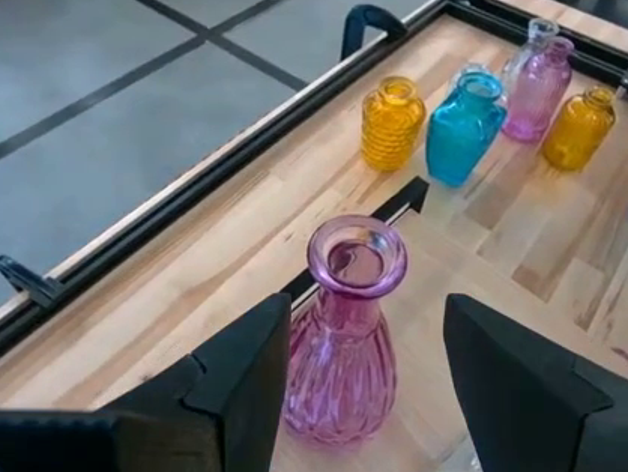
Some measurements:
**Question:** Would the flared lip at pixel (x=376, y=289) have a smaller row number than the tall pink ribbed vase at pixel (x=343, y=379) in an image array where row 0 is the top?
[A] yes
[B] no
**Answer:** [A] yes

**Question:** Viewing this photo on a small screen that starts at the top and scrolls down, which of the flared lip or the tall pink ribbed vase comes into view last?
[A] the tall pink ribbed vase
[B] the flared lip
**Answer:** [A] the tall pink ribbed vase

